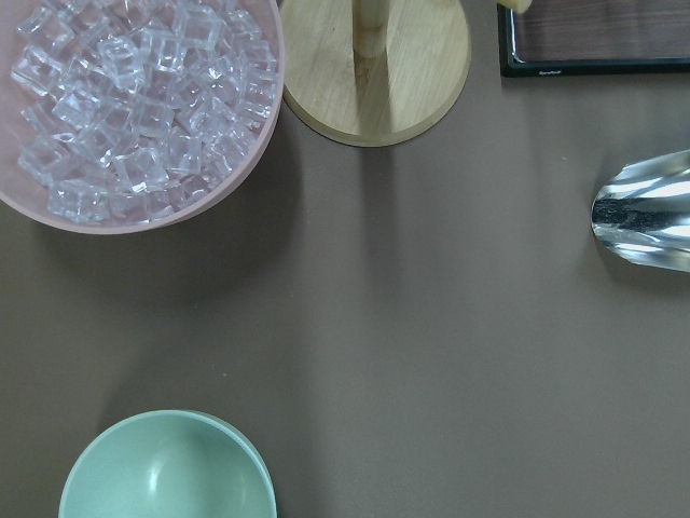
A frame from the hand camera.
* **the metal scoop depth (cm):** 35.4
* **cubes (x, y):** (x=130, y=98)
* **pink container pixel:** (x=141, y=223)
